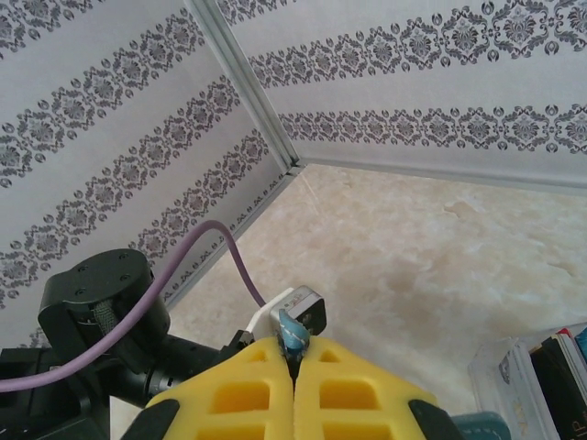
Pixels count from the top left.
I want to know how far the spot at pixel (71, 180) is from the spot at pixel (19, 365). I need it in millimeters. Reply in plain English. Looks like 431 millimetres.
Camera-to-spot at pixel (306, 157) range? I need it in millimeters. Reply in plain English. About 847 millimetres.
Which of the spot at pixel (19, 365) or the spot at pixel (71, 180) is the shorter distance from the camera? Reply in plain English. Going with the spot at pixel (19, 365).
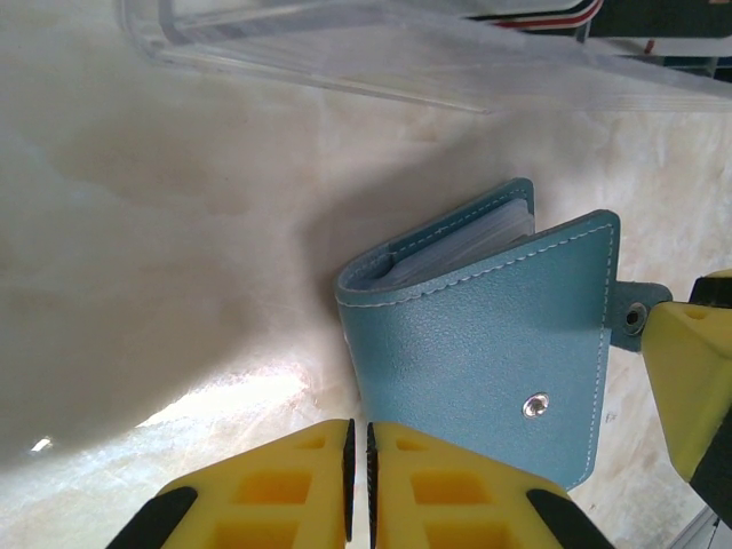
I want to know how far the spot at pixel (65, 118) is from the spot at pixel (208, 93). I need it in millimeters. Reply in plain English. Looks like 25 millimetres.
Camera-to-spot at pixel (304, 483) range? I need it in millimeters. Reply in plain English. About 68 millimetres.
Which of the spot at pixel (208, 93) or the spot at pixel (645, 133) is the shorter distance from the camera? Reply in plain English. Going with the spot at pixel (208, 93).
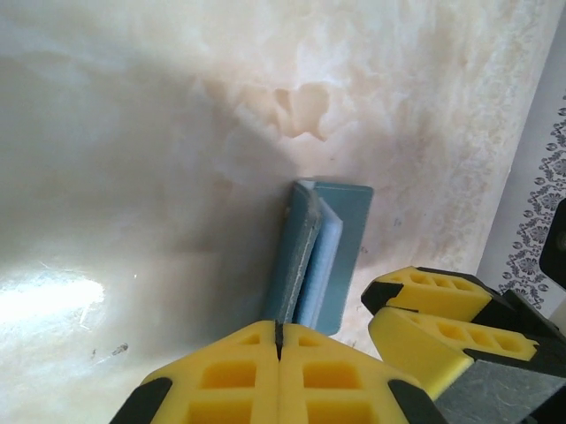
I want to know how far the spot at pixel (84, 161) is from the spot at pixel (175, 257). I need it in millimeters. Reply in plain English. Looks like 50 millimetres.
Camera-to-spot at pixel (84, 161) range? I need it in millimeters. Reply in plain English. About 102 millimetres.
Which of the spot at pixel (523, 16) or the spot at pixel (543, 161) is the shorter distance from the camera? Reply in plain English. Going with the spot at pixel (523, 16).
